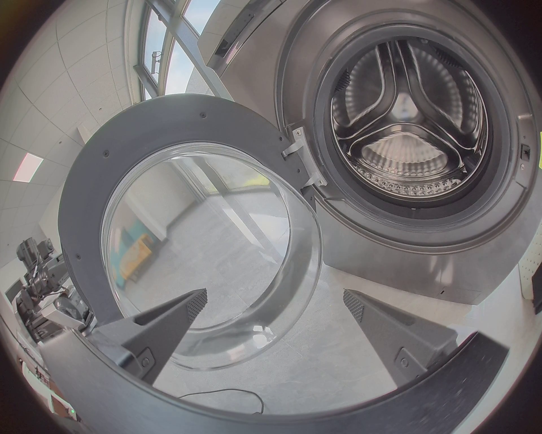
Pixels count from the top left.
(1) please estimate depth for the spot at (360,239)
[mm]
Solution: 332 mm or so.
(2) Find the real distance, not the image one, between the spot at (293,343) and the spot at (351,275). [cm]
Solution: It comes to 32.6 cm.
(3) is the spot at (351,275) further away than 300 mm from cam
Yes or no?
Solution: Yes.
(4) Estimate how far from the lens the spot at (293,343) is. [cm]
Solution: The depth is 41.0 cm.
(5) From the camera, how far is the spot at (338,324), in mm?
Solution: Estimated at 390 mm.
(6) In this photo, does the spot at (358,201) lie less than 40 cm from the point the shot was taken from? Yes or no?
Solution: Yes.
